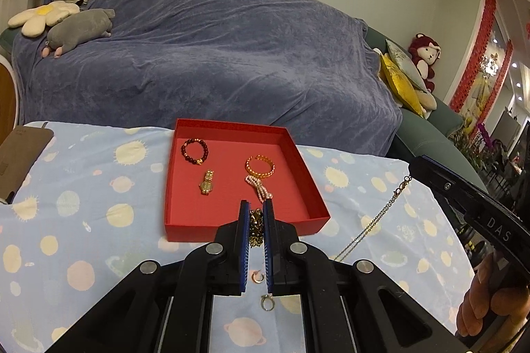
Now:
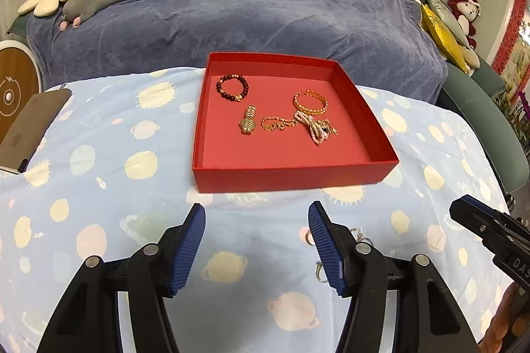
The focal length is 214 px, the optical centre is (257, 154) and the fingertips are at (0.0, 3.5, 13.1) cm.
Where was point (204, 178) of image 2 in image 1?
[172, 230]
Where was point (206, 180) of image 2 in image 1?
[173, 232]
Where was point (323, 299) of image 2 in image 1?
[268, 323]
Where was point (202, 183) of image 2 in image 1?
[170, 234]
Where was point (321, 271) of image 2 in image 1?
[265, 302]
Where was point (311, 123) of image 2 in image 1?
[259, 186]
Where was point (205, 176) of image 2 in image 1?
[172, 228]
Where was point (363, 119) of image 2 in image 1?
[304, 180]
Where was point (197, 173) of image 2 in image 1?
[167, 227]
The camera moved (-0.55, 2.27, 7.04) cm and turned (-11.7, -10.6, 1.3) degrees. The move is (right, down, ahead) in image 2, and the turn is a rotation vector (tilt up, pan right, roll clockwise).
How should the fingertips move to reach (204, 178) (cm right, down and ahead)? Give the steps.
Same point in image 1: (172, 230)
Lens distortion: too large to triangulate
Estimated depth ≈ 20.3 cm
Right of the camera ≈ -5.2 cm
Down from the camera ≈ 2.4 cm
From the fingertips = (right, down, depth) − fingertips = (-5.2, 2.4, 20.3) − (0.0, 3.5, 13.1) = (-5.2, -1.1, 7.2) cm
Between the fingers? no
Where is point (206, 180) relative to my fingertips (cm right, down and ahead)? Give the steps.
Same point in image 1: (173, 232)
Lens distortion: too large to triangulate
Estimated depth ≈ 20.6 cm
Right of the camera ≈ -5.1 cm
Down from the camera ≈ 2.6 cm
From the fingertips = (right, down, depth) − fingertips = (-5.1, 2.6, 20.6) − (0.0, 3.5, 13.1) = (-5.1, -0.9, 7.5) cm
Between the fingers? no
